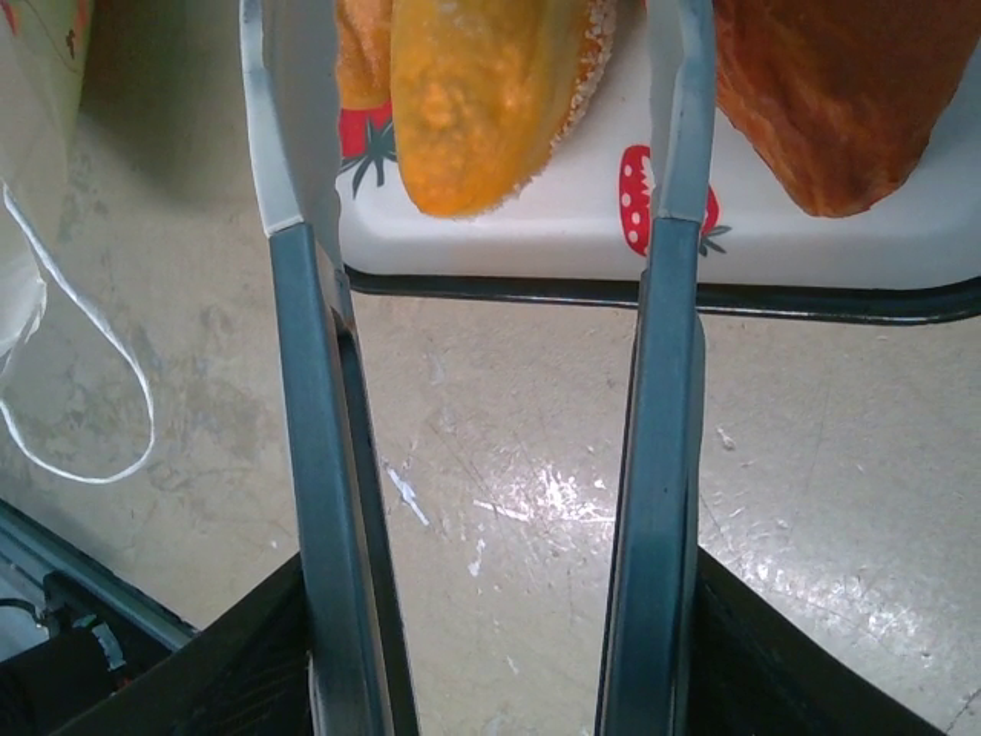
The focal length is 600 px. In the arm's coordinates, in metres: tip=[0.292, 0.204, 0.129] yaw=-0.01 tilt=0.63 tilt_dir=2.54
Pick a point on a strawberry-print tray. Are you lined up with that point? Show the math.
Strawberry-print tray: at (613, 232)
Where the gripper would land if lowered vertically: (499, 569)
Error right in the picture ~ -0.029 m (measured parallel to the ground, though from here the point appears right of the landing spot)
Error up in the picture ~ 0.060 m
Picture right, in the arm's axes = (cos(yaw), sin(yaw)) = (cos(-0.01), sin(-0.01)) = (1.000, -0.010)
Picture up, in the arm's axes = (-sin(yaw), cos(yaw)) = (0.010, 1.000)
Move = error right * picture right + error up * picture up = -0.029 * (1.000, -0.010) + 0.060 * (0.010, 1.000) = (-0.028, 0.060) m
Goal = tip + move = (0.292, 0.204) + (-0.028, 0.060) = (0.264, 0.264) m
Length of the move = sqrt((-0.028)**2 + 0.060**2) = 0.066 m
Lined up (within 0.02 m)? 0.066 >= 0.02, so no
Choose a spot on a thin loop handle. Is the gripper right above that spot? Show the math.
Thin loop handle: at (92, 399)
Where the gripper would land if lowered vertically: (499, 569)
Error right in the picture ~ -0.418 m
Error up in the picture ~ -0.037 m (measured parallel to the ground, though from here the point appears above the landing spot)
Picture right, in the arm's axes = (cos(yaw), sin(yaw)) = (cos(-0.01), sin(-0.01)) = (1.000, -0.010)
Picture up, in the arm's axes = (-sin(yaw), cos(yaw)) = (0.010, 1.000)
Move = error right * picture right + error up * picture up = -0.418 * (1.000, -0.010) + (-0.037) * (0.010, 1.000) = (-0.418, -0.033) m
Goal = tip + move = (0.292, 0.204) + (-0.418, -0.033) = (-0.126, 0.171) m
Length of the move = sqrt((-0.418)**2 + (-0.033)**2) = 0.419 m
Lined up (within 0.02 m)? 0.419 >= 0.02, so no
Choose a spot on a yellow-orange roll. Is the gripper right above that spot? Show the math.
Yellow-orange roll: at (475, 92)
Where the gripper would land if lowered vertically: (499, 569)
Error right in the picture ~ -0.049 m
Error up in the picture ~ 0.096 m
Picture right, in the arm's axes = (cos(yaw), sin(yaw)) = (cos(-0.01), sin(-0.01)) = (1.000, -0.010)
Picture up, in the arm's axes = (-sin(yaw), cos(yaw)) = (0.010, 1.000)
Move = error right * picture right + error up * picture up = -0.049 * (1.000, -0.010) + 0.096 * (0.010, 1.000) = (-0.048, 0.096) m
Goal = tip + move = (0.292, 0.204) + (-0.048, 0.096) = (0.244, 0.300) m
Length of the move = sqrt((-0.048)**2 + 0.096**2) = 0.107 m
Lined up (within 0.02 m)? 0.107 >= 0.02, so no
